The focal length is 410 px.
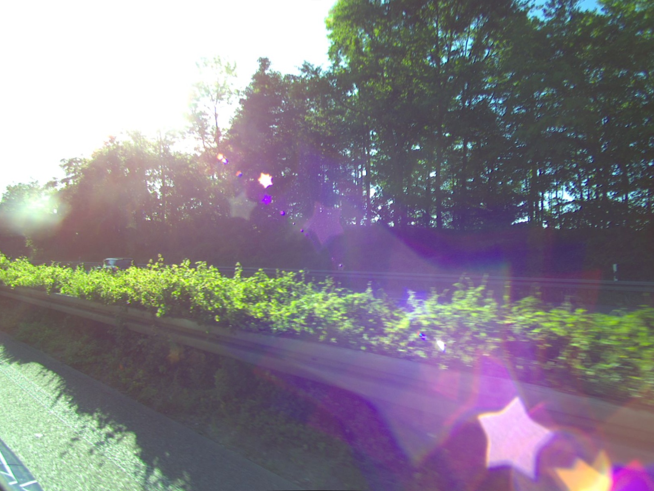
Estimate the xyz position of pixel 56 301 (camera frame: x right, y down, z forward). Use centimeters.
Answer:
(-489, 97, 726)

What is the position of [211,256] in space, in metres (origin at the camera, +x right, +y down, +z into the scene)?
(-9.68, 0.91, 34.04)

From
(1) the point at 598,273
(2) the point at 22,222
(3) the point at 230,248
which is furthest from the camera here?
(2) the point at 22,222

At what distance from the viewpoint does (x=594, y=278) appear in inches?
657

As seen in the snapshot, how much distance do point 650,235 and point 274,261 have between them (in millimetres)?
21365

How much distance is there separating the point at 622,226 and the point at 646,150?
286 cm

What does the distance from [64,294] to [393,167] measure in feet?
66.4

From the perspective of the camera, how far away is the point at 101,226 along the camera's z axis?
47981mm

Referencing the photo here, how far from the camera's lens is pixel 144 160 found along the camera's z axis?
44.2 meters

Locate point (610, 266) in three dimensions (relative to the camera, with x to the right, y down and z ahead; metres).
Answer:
(11.37, 0.82, 16.60)

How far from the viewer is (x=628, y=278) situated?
15876 millimetres

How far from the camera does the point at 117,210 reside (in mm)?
42583

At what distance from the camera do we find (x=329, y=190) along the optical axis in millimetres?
29921

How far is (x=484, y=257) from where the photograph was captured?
66.4 ft

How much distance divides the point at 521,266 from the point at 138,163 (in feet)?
124

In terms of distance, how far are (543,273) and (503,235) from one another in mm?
3883

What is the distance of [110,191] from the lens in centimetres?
4197

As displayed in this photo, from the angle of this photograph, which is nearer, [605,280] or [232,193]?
[605,280]

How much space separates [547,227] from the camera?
18.0 m

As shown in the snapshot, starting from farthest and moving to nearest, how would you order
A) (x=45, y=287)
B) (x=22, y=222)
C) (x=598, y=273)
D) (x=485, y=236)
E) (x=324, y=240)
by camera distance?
(x=22, y=222) → (x=324, y=240) → (x=485, y=236) → (x=598, y=273) → (x=45, y=287)

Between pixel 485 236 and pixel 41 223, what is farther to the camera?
pixel 41 223

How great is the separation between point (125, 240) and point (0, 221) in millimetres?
12894
